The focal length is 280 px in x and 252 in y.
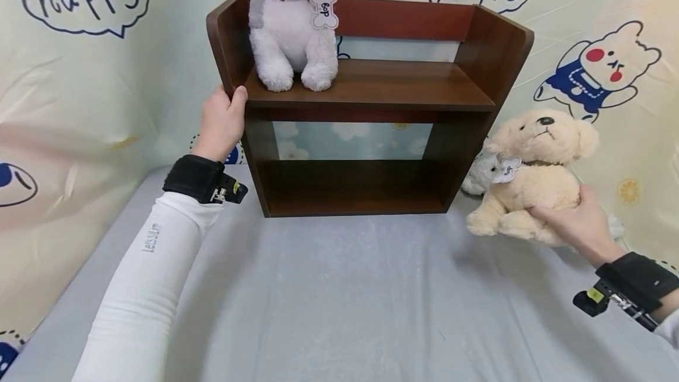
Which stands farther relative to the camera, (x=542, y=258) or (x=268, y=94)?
(x=542, y=258)

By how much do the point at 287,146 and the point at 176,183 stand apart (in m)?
0.415

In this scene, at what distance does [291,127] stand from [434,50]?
35.9cm

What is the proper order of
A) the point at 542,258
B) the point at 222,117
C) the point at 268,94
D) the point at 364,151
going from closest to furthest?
the point at 222,117, the point at 268,94, the point at 542,258, the point at 364,151

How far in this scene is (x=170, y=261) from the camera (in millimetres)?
295

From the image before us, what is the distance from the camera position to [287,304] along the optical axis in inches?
18.19

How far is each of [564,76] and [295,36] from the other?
0.598 m

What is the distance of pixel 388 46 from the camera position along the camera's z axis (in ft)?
1.720

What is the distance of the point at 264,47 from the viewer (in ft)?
1.236

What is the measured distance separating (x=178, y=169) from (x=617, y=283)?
52.4cm

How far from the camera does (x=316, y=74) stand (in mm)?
400

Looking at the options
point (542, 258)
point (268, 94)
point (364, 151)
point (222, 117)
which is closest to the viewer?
point (222, 117)

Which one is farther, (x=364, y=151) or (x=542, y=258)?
(x=364, y=151)

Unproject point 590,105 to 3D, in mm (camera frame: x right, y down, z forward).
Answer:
(553, -210, 571)

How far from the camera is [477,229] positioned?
42.0cm

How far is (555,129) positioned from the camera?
355mm

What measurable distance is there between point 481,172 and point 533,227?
290mm

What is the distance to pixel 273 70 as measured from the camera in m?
0.388

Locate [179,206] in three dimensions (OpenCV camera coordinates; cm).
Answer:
(-17.2, 1.9, 31.2)

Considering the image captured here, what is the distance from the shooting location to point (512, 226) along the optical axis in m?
0.385

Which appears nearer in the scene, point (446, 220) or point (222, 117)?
point (222, 117)

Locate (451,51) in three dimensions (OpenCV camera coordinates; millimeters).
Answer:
(221, -305, 530)

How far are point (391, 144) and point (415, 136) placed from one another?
0.214 ft
